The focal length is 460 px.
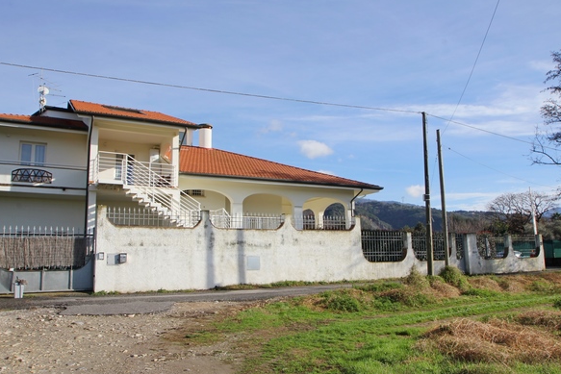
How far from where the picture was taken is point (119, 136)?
21360 millimetres

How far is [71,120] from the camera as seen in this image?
21.7 metres

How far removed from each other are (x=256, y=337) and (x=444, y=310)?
548cm

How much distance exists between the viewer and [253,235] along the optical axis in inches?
674

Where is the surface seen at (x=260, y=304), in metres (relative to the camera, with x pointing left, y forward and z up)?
(0.54, 12.35, -3.16)

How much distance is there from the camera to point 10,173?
752 inches

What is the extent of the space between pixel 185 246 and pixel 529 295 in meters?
11.6

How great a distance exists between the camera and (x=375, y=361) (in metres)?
5.82

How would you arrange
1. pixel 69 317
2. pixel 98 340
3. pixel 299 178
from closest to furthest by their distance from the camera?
pixel 98 340
pixel 69 317
pixel 299 178

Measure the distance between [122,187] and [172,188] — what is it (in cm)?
212

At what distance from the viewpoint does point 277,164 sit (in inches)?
1078

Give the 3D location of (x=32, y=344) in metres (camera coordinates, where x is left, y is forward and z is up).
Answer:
(4.14, 7.70, -2.63)

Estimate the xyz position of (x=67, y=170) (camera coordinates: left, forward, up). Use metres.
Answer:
(9.13, 19.91, 0.70)

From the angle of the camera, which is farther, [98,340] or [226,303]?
[226,303]

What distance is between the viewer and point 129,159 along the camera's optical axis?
22.2 metres

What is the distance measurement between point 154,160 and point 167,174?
2422 mm

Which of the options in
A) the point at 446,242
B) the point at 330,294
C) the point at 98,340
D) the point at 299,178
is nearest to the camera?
the point at 98,340

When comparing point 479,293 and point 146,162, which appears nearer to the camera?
point 479,293

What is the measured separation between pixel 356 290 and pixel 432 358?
7309mm

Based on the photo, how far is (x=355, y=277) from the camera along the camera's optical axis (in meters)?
19.0

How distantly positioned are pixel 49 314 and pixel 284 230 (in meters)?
9.12

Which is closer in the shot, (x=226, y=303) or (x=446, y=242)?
(x=226, y=303)

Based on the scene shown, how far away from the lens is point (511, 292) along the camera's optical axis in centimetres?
1554
